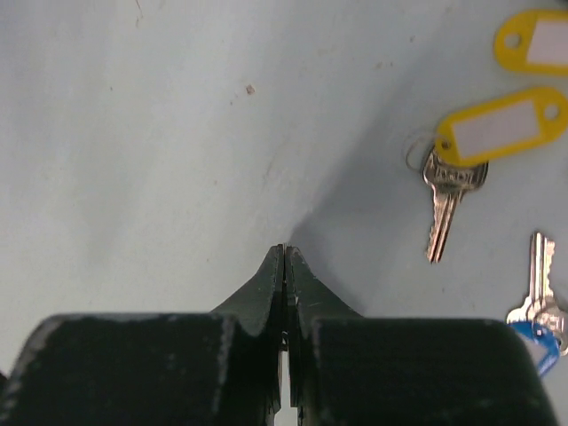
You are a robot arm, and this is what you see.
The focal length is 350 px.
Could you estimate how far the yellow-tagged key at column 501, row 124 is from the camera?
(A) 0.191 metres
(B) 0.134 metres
B
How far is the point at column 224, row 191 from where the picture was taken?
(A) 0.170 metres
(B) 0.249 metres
A
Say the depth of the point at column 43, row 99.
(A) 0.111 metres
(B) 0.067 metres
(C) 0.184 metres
C
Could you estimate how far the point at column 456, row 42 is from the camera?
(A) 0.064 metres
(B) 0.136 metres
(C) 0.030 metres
B
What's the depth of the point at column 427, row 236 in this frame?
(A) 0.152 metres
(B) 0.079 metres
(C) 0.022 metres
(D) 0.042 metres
A
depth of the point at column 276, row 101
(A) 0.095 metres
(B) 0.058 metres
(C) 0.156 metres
C
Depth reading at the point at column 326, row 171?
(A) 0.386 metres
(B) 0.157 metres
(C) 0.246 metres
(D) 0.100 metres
B
